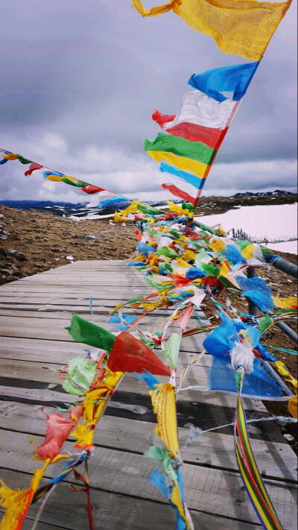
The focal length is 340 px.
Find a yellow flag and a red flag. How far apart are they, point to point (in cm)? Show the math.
Yellow flag: at (166, 416), depth ≈ 98.2 cm
Red flag: at (134, 357), depth ≈ 106.2 cm
Gap in the image plane ≈ 17.8 cm
Depth gap = 106.2 - 98.2 = 8.0 cm
Total distance = √(gap in the image plane² + depth gap²) = √(17.8² + 8.0²) = 19.5 cm
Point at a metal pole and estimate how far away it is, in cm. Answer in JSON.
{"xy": [250, 303], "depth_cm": 177.1}
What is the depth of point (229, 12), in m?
1.606
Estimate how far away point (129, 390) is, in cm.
169.7
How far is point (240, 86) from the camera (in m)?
1.803
